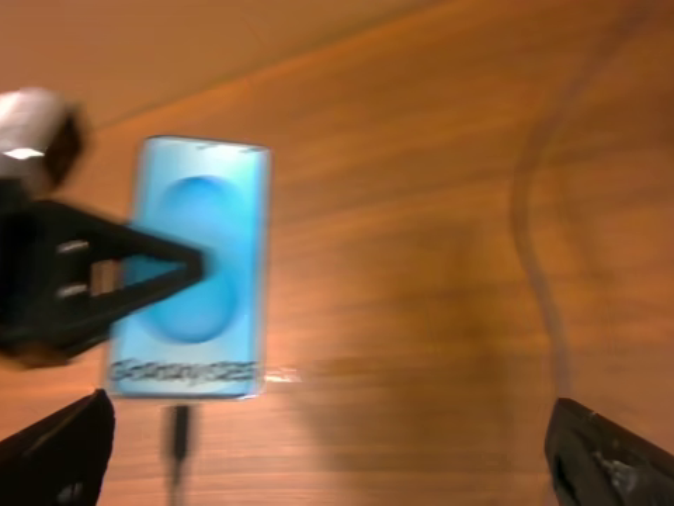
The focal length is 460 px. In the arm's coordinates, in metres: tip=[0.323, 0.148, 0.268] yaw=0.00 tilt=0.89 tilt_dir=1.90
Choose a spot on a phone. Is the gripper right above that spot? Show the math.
Phone: at (186, 345)
Going straight down, the gripper lands at: (471, 438)
Gap right in the image ~ -0.108 m
Gap up in the image ~ 0.039 m
Image right, in the arm's axes = (cos(yaw), sin(yaw)) = (cos(0.00), sin(0.00)) = (1.000, 0.000)
Image up, in the arm's axes = (-sin(yaw), cos(yaw)) = (0.000, 1.000)
Move = gap right * image right + gap up * image up = -0.108 * (1.000, 0.000) + 0.039 * (0.000, 1.000) = (-0.108, 0.039) m
New position = tip + move = (0.323, 0.148) + (-0.108, 0.039) = (0.215, 0.187) m
Length of the move = sqrt((-0.108)**2 + 0.039**2) = 0.115 m
Lined up (within 0.02 m)? 0.115 >= 0.02, so no
